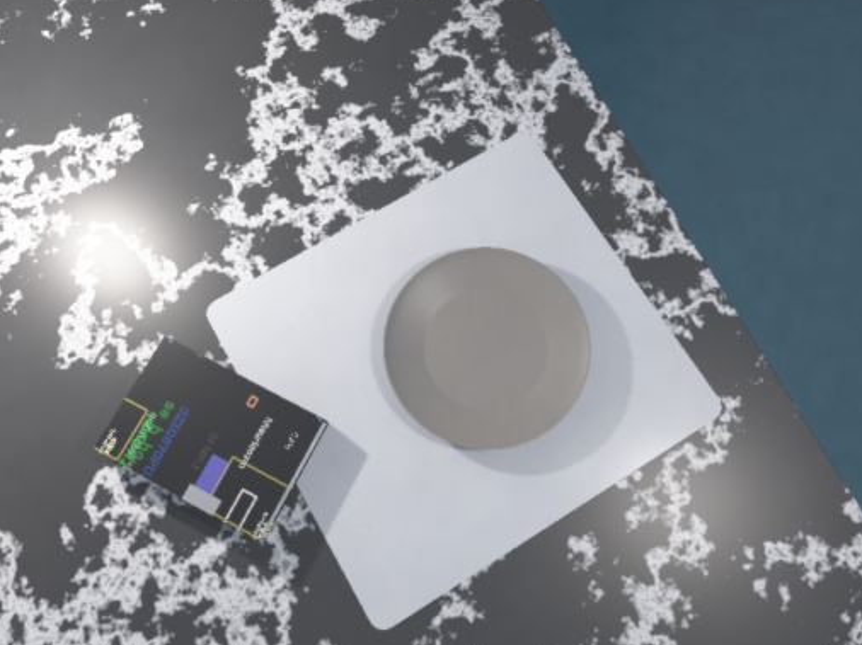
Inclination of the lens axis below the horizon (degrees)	76 deg
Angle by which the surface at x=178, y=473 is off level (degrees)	0 deg
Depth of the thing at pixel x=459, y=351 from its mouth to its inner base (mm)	19 millimeters
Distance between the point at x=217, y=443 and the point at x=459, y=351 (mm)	268 millimeters
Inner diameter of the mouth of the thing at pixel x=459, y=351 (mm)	217 millimeters
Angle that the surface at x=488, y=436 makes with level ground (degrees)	26 deg
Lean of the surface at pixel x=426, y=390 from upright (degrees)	68 deg
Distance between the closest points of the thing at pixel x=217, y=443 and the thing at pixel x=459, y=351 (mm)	75 millimeters
